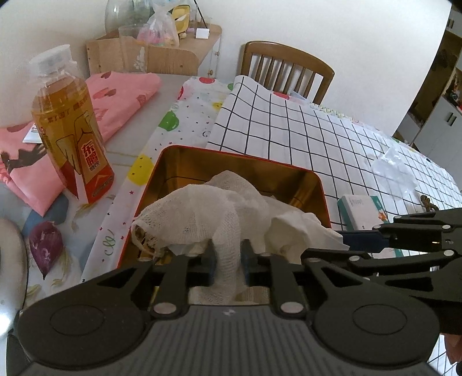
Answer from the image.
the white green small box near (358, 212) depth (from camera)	27 cm
